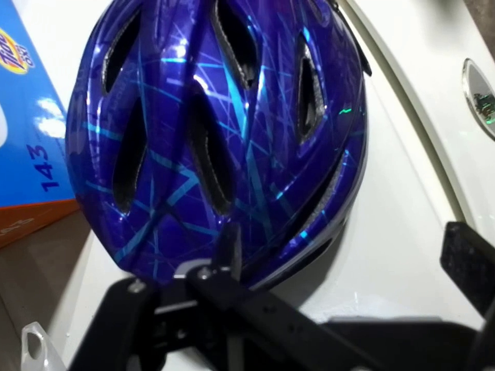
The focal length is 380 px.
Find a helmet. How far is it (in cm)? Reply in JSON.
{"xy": [216, 125], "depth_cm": 19.2}
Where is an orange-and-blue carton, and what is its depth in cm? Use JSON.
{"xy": [5, 187], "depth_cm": 26.4}
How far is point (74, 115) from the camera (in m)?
0.218
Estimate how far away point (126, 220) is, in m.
0.205
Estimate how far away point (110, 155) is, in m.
0.204
